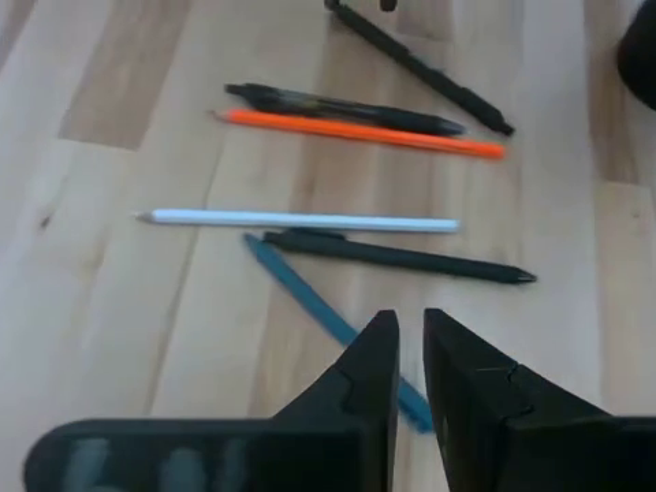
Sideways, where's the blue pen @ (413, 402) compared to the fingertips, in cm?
1 centimeter right, more or less.

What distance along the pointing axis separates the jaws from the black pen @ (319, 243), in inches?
The black pen @ (319, 243) is 5 inches ahead.

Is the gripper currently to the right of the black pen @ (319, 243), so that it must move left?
yes

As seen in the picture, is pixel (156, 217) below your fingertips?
No.

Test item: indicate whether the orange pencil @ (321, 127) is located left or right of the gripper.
For the orange pencil @ (321, 127), it's left.

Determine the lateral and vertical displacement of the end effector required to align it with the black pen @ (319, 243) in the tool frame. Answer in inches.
The gripper should go 1 inch left and 1 inch down.

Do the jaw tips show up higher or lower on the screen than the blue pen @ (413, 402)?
The jaw tips are higher in the picture.

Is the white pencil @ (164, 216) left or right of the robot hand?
I'm going with left.

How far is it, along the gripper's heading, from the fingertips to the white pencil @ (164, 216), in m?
0.13 meters forward.

